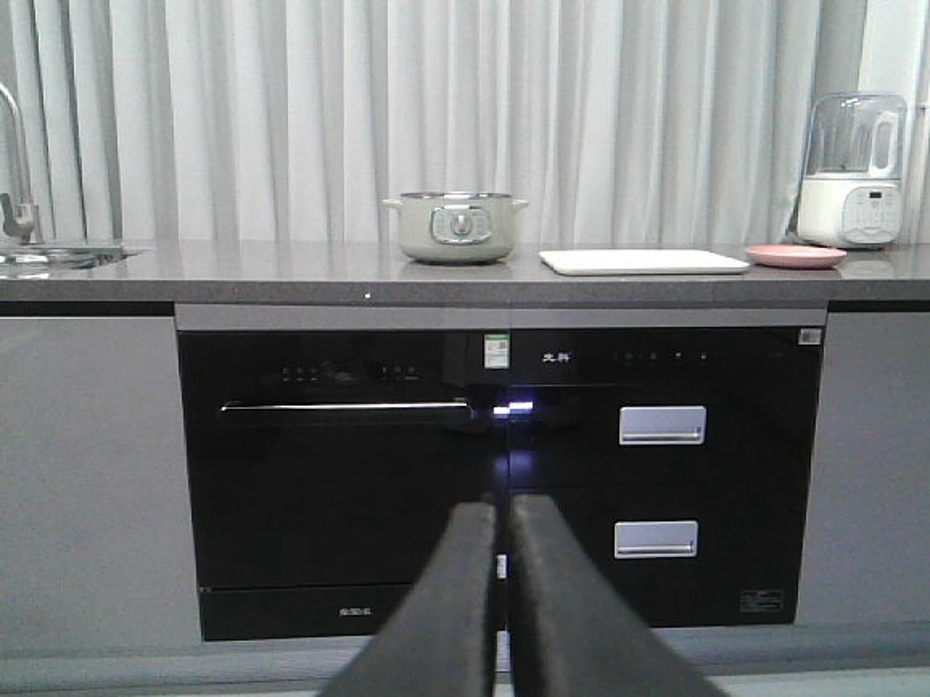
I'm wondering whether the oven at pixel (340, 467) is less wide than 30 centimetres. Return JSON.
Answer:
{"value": false}
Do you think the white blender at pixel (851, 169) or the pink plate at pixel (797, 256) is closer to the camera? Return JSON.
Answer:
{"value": "pink plate"}
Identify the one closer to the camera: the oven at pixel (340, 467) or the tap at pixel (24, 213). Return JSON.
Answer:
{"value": "oven"}
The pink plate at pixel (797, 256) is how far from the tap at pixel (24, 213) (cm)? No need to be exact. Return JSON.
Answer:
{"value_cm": 159}
